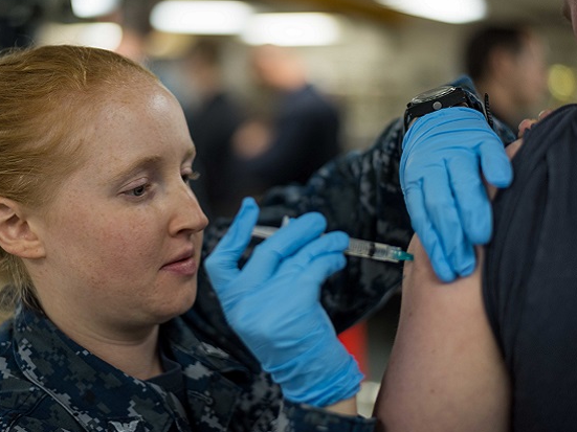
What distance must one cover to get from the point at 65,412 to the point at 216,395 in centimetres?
28

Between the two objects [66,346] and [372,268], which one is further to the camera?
[372,268]

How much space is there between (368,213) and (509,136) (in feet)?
1.01

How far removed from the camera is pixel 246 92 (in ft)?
32.2

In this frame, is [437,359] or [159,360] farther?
[159,360]

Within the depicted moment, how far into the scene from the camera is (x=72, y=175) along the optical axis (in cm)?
130

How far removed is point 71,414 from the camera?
1.27 meters

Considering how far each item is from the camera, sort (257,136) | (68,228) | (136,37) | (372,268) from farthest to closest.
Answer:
(257,136), (136,37), (372,268), (68,228)

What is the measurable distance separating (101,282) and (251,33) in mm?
8918

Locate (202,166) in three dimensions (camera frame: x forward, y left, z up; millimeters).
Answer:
(5323, 550, 315)

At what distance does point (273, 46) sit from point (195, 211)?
4.33 meters

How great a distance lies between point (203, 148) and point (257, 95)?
2509 millimetres

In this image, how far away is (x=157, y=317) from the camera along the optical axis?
1.33m

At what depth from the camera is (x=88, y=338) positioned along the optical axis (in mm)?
1381

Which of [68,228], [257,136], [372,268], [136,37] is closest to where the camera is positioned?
[68,228]

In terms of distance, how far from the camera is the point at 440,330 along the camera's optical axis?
41.7 inches

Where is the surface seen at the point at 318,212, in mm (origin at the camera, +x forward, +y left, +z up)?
(1575, -57, 6)

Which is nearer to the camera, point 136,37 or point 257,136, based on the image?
point 136,37

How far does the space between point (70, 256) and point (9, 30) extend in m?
1.14

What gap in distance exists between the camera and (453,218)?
105 cm

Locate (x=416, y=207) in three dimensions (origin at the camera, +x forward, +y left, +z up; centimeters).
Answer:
(111, -17, 1)

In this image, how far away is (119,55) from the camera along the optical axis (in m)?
1.44

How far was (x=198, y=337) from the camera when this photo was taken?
155 cm
